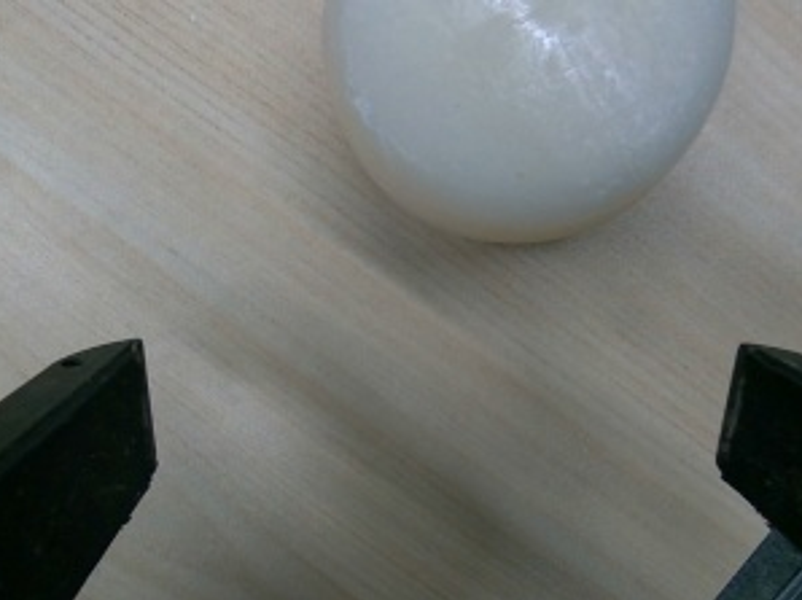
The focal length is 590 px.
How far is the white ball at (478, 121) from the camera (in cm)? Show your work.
Real size ≈ 5.6 cm
Edges: (340, 121), (703, 121)
Size in pixels = 703 - 340 = 363 px
Distance from the camera = focal length * real size / size in pixels = 590 * 5.6 / 363 = 9.1 cm
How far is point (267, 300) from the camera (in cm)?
13.0
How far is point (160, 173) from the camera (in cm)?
12.6
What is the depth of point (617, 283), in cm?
12.8
